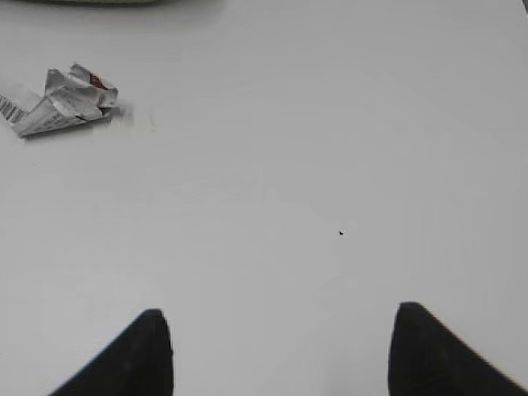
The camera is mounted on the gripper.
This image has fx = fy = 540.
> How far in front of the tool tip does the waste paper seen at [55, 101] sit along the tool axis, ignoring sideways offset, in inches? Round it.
Looks like 11 in.
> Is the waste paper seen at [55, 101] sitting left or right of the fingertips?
The waste paper seen at [55, 101]? left.
